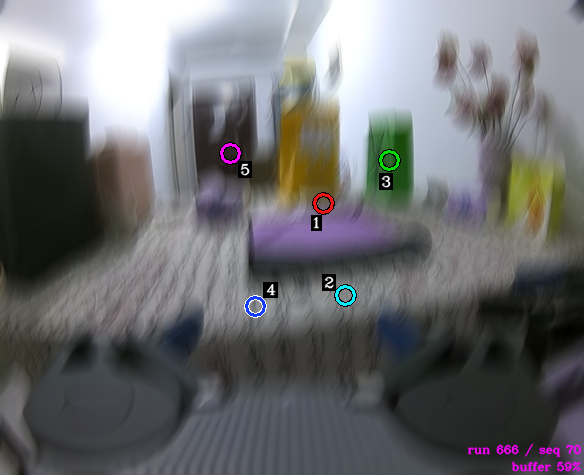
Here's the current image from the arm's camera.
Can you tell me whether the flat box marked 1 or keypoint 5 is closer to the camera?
flat box marked 1

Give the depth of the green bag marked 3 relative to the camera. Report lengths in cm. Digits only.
84.2

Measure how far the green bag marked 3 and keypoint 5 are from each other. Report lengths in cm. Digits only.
429.3

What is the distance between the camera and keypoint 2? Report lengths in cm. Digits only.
31.7

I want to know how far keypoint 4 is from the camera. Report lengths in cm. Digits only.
30.2

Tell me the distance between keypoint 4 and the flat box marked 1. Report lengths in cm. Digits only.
48.3

